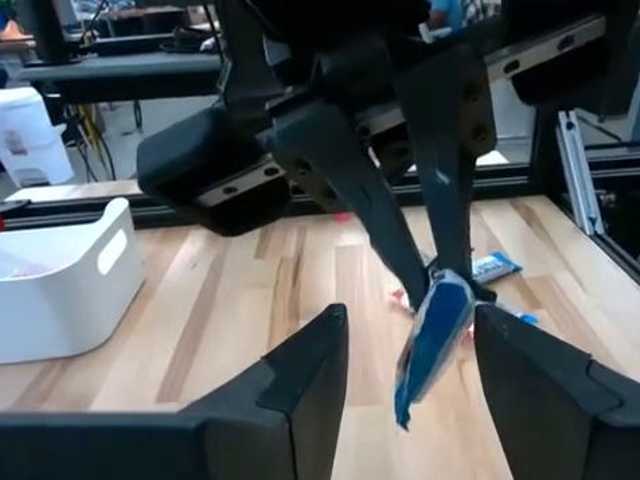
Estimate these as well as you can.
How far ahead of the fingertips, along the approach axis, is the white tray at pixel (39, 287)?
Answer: For the fingertips to be even with the white tray at pixel (39, 287), the arm must advance 7.0 inches.
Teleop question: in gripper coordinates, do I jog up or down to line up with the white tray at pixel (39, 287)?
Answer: For pointing at the white tray at pixel (39, 287), the required vertical shift in the gripper's own frame is down.
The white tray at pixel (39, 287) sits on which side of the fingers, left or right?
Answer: Measured against the claw, the white tray at pixel (39, 287) lies left.
